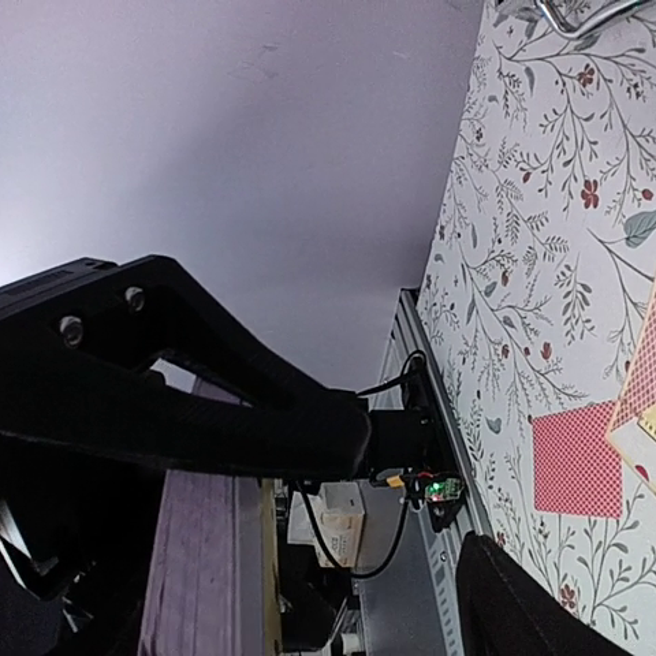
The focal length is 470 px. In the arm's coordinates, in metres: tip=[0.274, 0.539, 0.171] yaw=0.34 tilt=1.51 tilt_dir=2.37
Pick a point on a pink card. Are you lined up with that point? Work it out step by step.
Pink card: at (576, 463)
Going straight down, the gripper lands at: (328, 563)
Error right in the picture: about -0.111 m (measured parallel to the ground, though from here the point appears right of the landing spot)
Error up in the picture: about 0.064 m
Picture right, in the arm's axes = (cos(yaw), sin(yaw)) = (cos(0.34), sin(0.34)) = (0.943, 0.333)
Picture up, in the arm's axes = (-sin(yaw), cos(yaw)) = (-0.333, 0.943)
Move = error right * picture right + error up * picture up = -0.111 * (0.943, 0.333) + 0.064 * (-0.333, 0.943) = (-0.126, 0.023) m
New position = tip + move = (0.274, 0.539) + (-0.126, 0.023) = (0.148, 0.562) m
Distance to move = sqrt((-0.126)^2 + 0.023^2) = 0.128 m
Lined up (within 0.02 m)? 0.128 >= 0.02, so no
